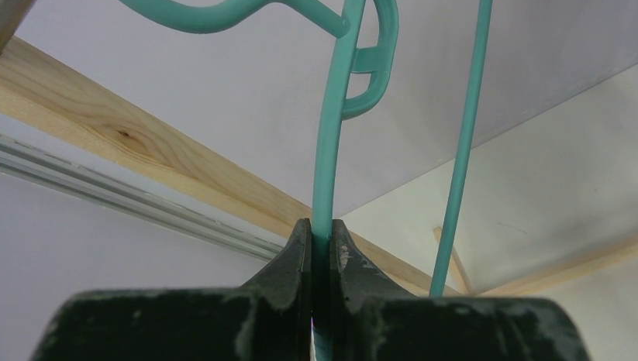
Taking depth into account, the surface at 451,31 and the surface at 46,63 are 16.4 inches apart.
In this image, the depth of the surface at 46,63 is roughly 4.6 inches.
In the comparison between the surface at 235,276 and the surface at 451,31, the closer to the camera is the surface at 451,31.
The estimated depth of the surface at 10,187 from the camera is 17.1 inches.
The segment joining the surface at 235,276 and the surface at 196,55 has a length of 16.7 inches.
